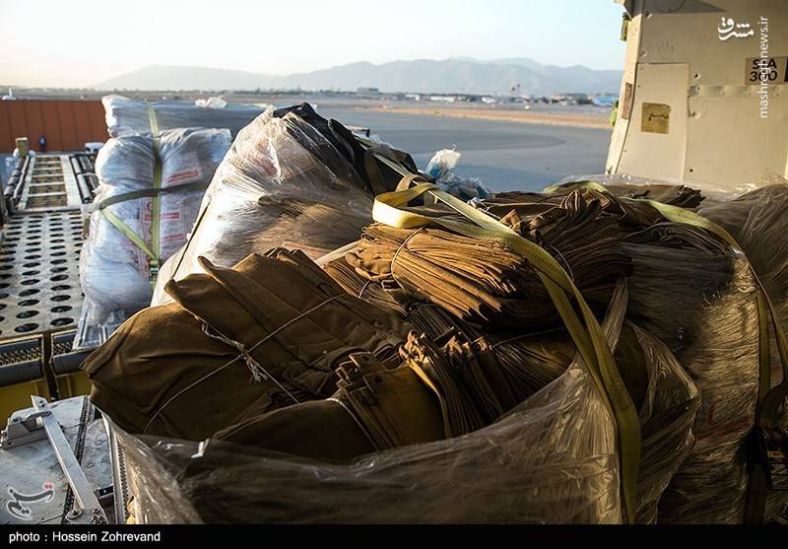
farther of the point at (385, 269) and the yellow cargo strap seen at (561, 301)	the point at (385, 269)
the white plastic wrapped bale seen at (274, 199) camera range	3.00 m
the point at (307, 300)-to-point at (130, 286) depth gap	2.04 m
